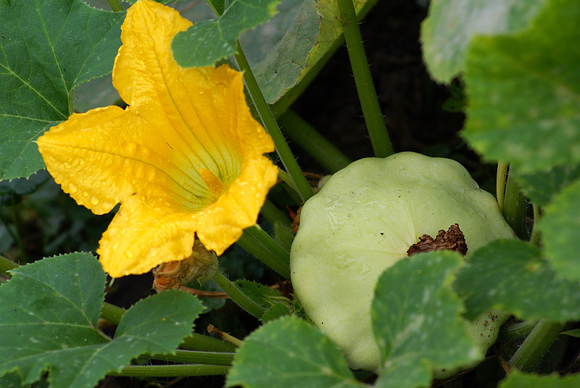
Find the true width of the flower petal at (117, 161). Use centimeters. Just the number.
6.3

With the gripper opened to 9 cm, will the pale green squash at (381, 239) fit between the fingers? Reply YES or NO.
NO

